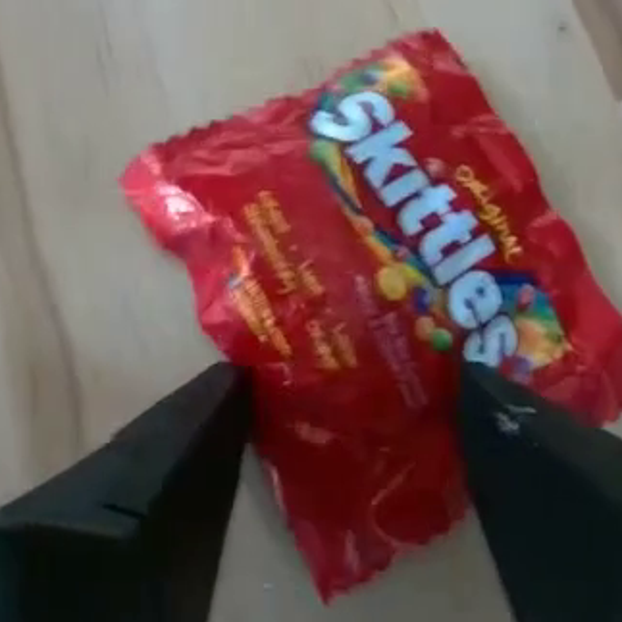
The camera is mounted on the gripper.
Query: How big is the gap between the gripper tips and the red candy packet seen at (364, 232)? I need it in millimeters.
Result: Approximately 30 millimeters.
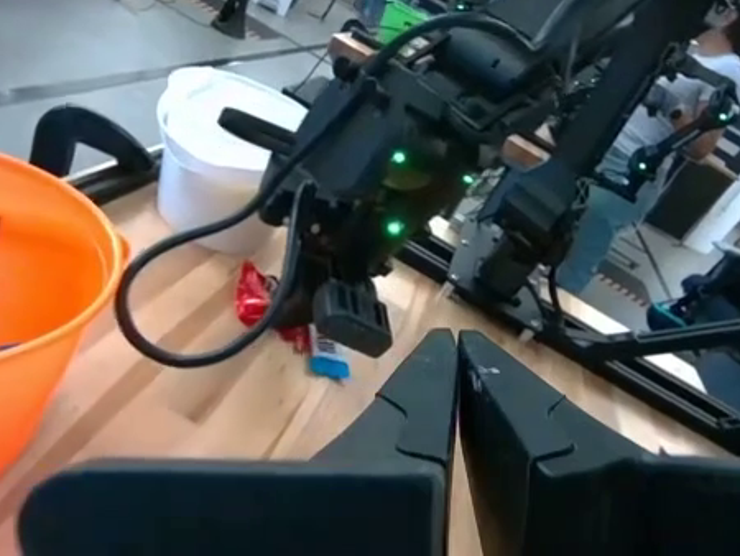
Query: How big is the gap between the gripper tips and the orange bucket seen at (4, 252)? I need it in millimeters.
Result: Approximately 286 millimeters.
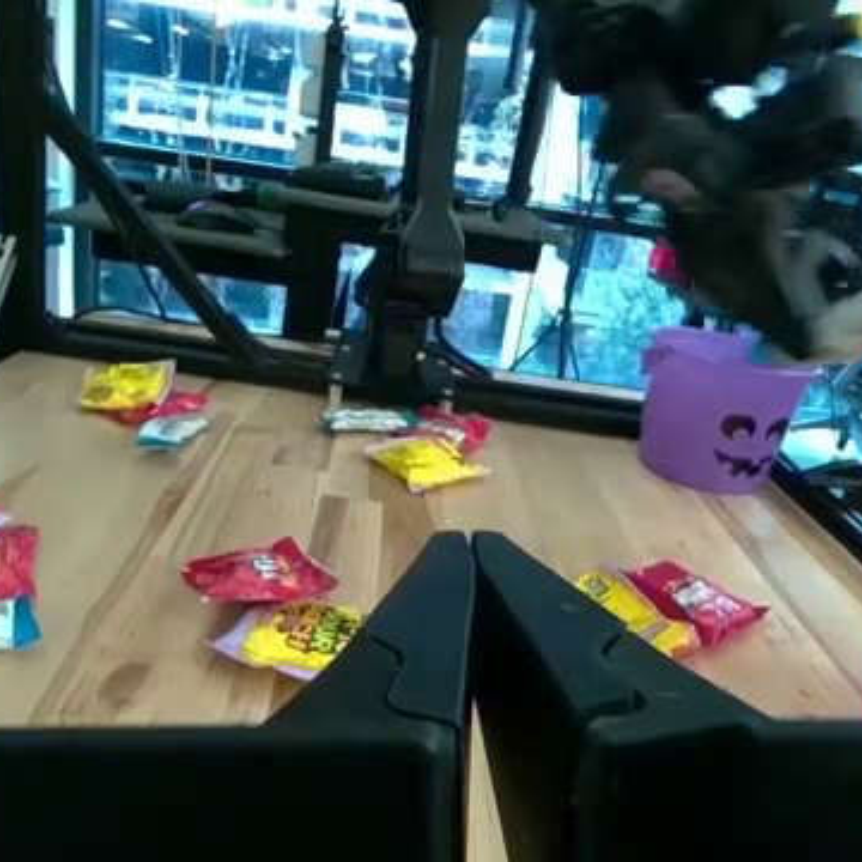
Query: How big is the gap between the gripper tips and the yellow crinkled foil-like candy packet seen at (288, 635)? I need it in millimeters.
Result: Approximately 285 millimeters.
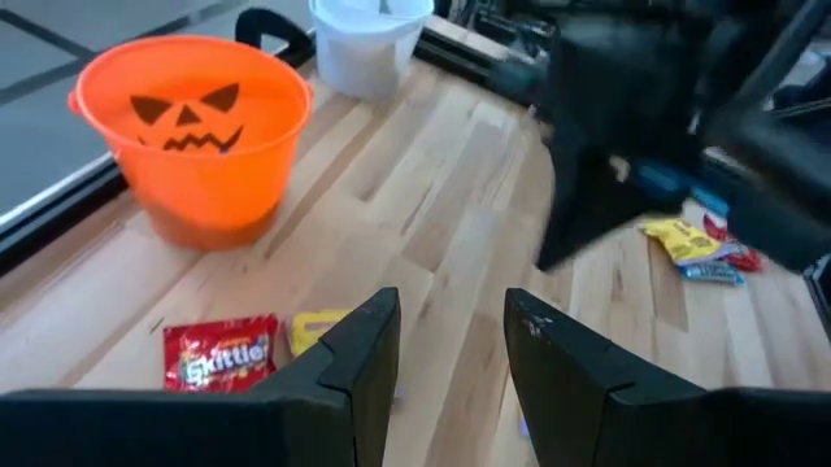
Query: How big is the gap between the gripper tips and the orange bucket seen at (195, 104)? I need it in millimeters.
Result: Approximately 353 millimeters.
